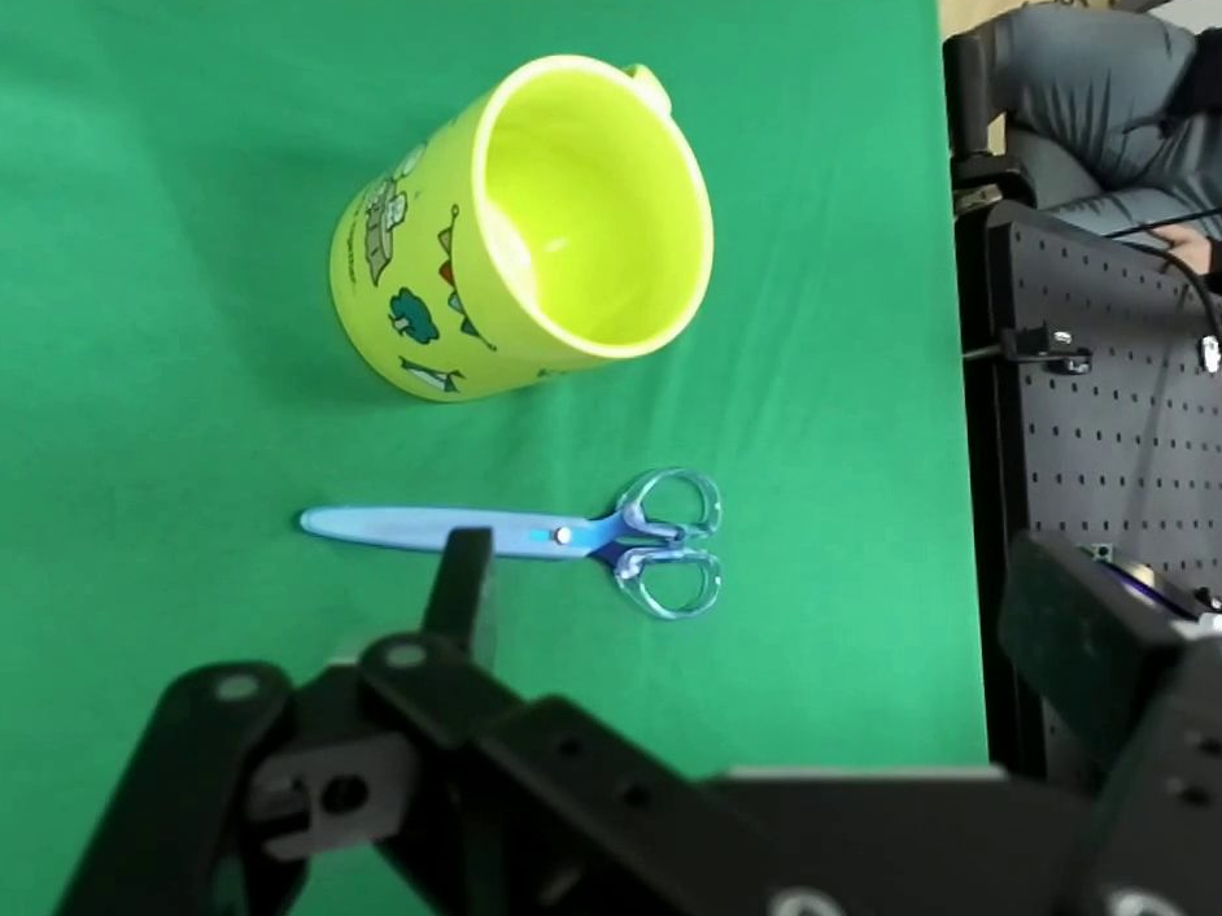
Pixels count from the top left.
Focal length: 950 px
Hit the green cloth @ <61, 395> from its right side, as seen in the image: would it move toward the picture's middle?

No.

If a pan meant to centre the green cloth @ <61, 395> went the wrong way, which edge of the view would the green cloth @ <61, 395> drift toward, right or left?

Left.

